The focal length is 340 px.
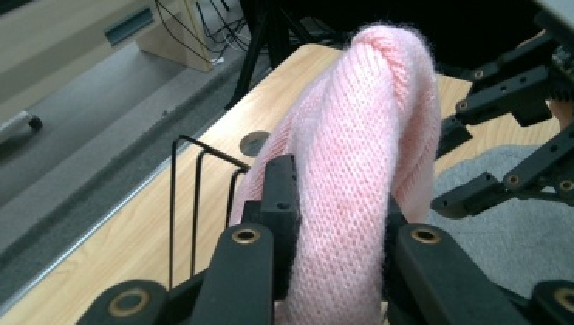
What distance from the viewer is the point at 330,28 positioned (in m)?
1.477

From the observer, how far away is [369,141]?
0.082 m

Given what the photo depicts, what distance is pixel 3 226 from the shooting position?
1.184 metres

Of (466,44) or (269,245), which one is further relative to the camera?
(466,44)

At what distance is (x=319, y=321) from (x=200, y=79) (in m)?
1.669

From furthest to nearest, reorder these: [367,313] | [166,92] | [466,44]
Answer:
[166,92]
[466,44]
[367,313]

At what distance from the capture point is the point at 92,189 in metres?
1.245

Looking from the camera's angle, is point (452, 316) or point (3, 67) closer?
point (452, 316)

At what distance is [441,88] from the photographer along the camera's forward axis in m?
0.488

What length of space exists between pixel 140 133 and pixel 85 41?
407 millimetres

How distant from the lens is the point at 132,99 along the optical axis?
5.189 ft

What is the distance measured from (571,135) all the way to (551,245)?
0.679ft

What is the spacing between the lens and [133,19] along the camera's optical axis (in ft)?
4.205

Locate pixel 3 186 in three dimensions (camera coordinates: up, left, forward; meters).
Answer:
(-0.097, 1.143, 1.318)

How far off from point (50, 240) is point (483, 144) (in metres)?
1.303

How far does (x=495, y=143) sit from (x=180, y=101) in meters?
1.371

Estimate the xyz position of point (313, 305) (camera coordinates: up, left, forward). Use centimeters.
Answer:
(-3.2, -0.6, 7.4)

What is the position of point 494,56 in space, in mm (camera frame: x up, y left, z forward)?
(367, -717, 1166)

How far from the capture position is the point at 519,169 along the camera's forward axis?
0.579 feet

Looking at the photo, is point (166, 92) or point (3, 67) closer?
point (3, 67)

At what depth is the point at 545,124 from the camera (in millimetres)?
415

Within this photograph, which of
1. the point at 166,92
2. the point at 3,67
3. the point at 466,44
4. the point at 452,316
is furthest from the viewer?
the point at 166,92

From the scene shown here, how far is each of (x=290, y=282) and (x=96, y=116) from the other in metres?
1.720
